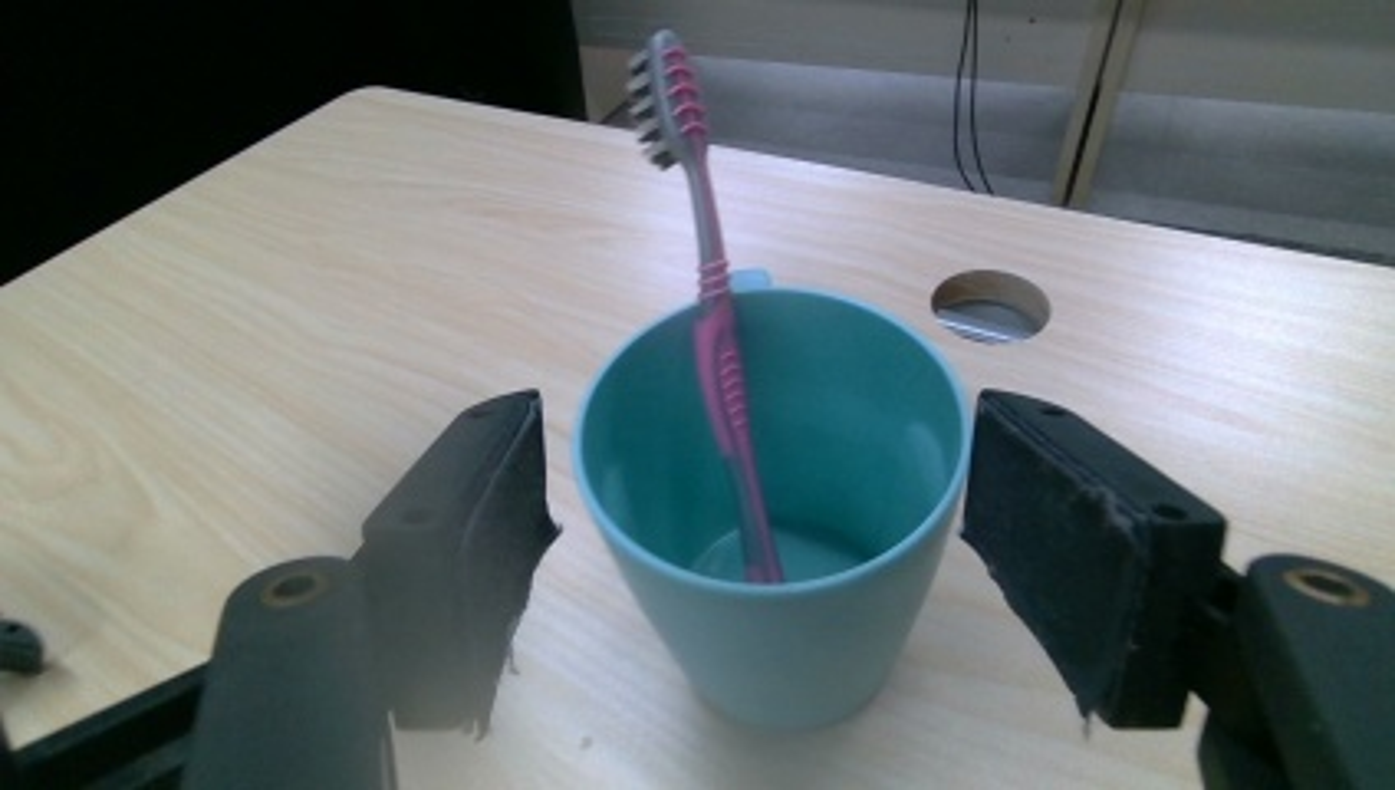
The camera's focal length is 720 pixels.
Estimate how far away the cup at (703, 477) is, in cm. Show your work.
Real size ≈ 8.1 cm
Edge pixels: (577, 432), (936, 560)
Size in pixels = sqrt((936 - 577)^2 + (560 - 432)^2) = 381 px
Depth = focal length * real size / size in pixels = 720 * 8.1 / 381 = 15.3 cm
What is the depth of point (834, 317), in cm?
18.4
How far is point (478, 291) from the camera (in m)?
0.379
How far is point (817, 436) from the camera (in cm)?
21.2
